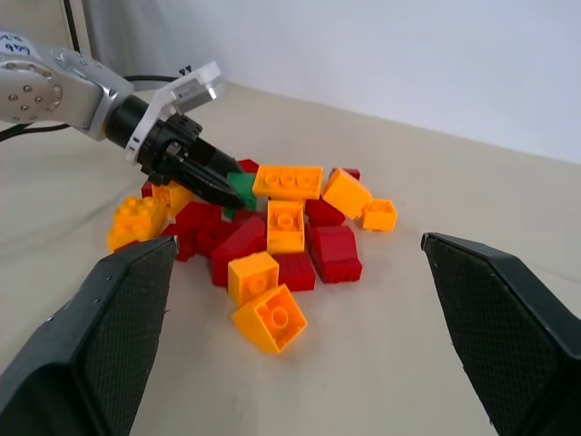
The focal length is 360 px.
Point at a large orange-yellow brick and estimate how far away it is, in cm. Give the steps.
Pixel: (346, 193)
Endpoints: (329, 181), (364, 206)
Size in pixels = √((364 − 329)² + (206 − 181)²) = 43 px
Real size ≈ 4.2 cm
Depth = focal length × real size ÷ size in pixels = 360 × 4.2 ÷ 43 = 35.2 cm
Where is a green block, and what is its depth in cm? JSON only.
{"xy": [241, 181], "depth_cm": 35.0}
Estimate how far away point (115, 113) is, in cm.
30.2
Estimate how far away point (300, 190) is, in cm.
32.7
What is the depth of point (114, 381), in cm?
6.4
